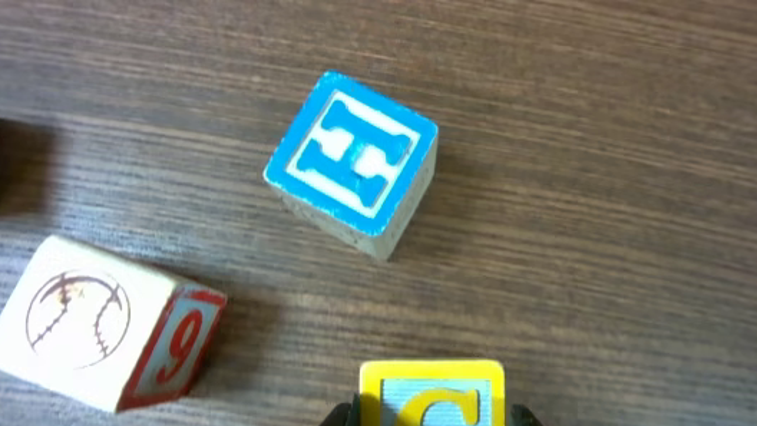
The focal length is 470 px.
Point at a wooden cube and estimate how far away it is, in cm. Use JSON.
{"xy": [103, 329], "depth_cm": 9.6}
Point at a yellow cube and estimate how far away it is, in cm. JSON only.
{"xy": [432, 400], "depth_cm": 8.9}
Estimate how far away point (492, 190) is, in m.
0.14
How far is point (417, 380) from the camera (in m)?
0.09
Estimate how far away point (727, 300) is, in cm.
13.6
